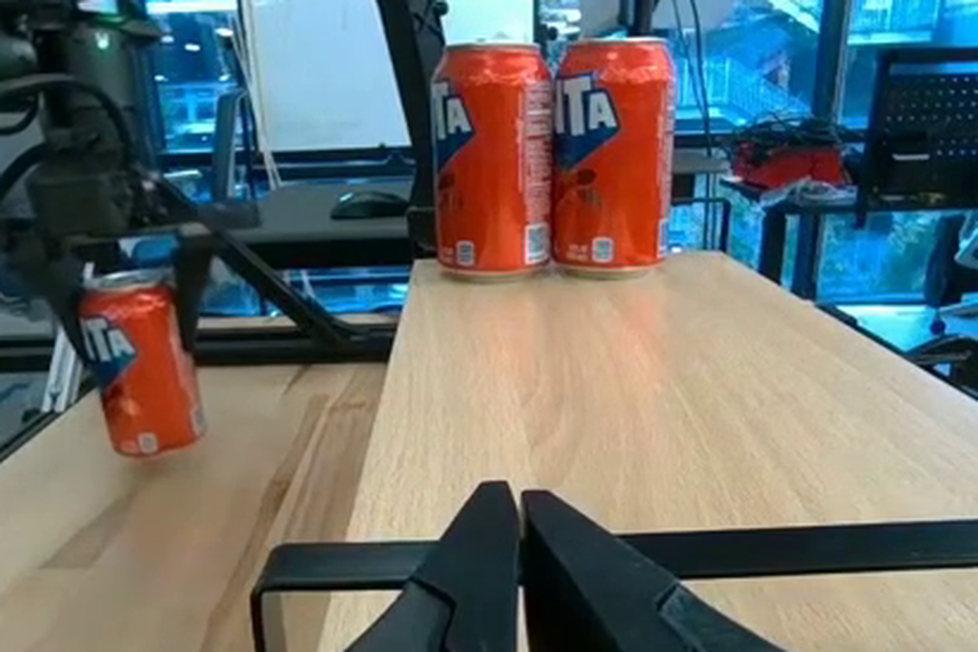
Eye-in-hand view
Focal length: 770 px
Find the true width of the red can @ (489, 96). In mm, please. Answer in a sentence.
The true width of the red can @ (489, 96) is 60 mm.
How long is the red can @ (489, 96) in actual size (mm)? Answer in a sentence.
Measured along its longest side, the red can @ (489, 96) is about 117 mm.
